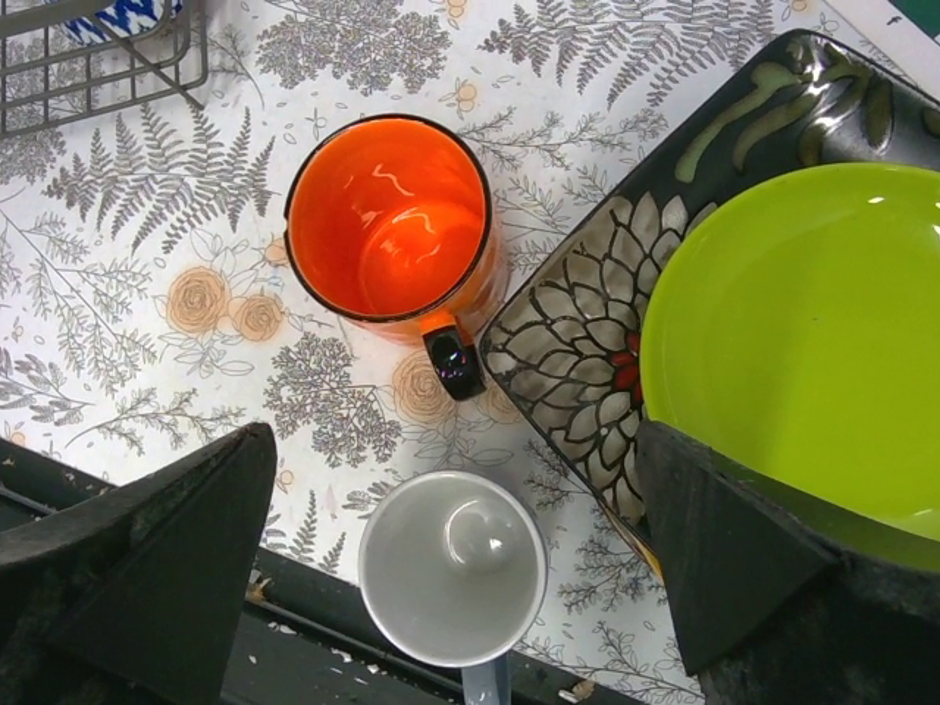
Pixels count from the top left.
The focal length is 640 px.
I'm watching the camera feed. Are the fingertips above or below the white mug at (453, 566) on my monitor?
above

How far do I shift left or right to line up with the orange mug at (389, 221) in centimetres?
left 3.5 cm

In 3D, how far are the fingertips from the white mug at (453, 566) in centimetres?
14.8 cm

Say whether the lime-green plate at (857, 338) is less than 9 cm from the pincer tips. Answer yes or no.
no

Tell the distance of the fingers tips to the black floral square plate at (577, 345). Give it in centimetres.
12.4 cm

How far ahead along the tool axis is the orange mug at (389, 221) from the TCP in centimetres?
19.1 cm

